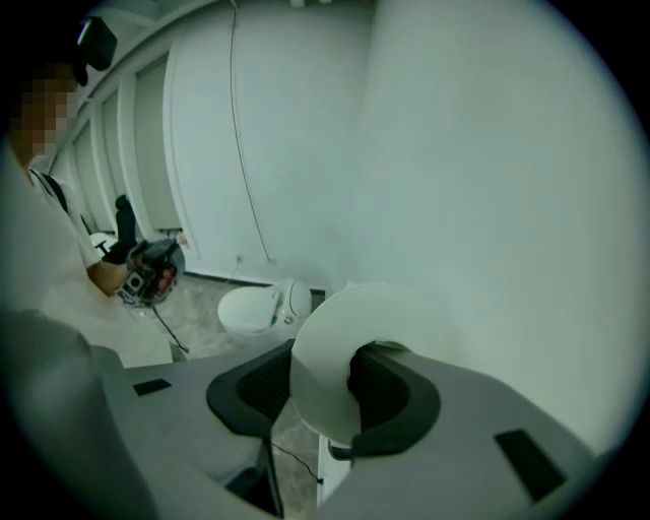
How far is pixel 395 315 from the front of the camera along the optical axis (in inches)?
3.12

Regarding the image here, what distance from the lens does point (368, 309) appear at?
81mm

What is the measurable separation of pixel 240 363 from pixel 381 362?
0.069 metres

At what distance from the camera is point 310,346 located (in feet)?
0.266

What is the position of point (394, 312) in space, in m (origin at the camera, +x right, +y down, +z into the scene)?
(0.039, 0.029, 0.080)

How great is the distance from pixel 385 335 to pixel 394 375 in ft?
0.081

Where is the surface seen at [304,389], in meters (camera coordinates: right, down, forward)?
(-0.013, 0.080, 0.079)

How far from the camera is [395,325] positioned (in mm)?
79

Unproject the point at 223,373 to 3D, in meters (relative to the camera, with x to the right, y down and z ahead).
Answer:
(-0.044, 0.049, 0.051)

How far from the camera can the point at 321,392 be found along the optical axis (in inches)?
3.06

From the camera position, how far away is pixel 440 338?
2.92 inches

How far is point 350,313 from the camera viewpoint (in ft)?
0.266

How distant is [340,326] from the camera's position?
0.081m

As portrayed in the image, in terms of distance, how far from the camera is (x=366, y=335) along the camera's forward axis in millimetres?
79
